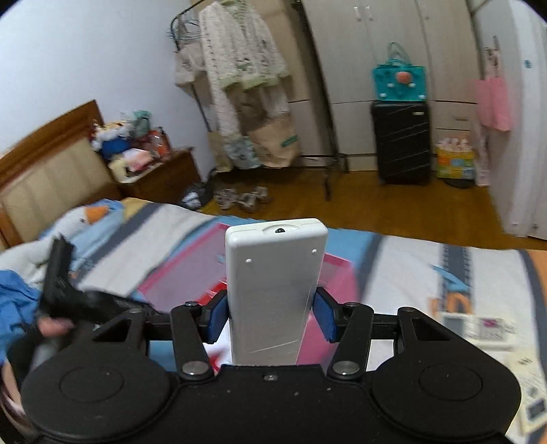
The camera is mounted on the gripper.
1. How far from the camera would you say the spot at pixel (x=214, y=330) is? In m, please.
Roughly 0.099 m from the viewpoint.
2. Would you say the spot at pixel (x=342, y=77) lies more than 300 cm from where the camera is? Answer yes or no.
No.
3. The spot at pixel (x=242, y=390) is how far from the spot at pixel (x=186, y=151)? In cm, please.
It comes to 146.6 cm.
